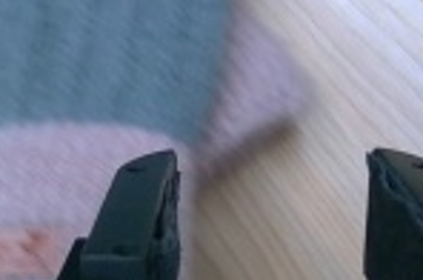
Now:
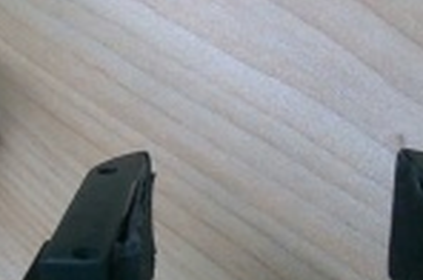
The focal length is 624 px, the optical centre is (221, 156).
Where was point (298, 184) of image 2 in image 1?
out of view
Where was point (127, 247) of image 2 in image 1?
on the gripper
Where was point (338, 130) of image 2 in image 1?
out of view
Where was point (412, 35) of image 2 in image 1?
out of view
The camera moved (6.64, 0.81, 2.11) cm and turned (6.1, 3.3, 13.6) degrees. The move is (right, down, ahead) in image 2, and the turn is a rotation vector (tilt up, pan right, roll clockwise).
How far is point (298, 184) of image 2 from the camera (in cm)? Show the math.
Same point in image 1: out of view, so can't triangulate
Estimated depth ≈ 14.0 cm
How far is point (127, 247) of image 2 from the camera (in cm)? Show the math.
Same point in image 1: it moves with the camera, so can't triangulate
Estimated depth ≈ 7.7 cm
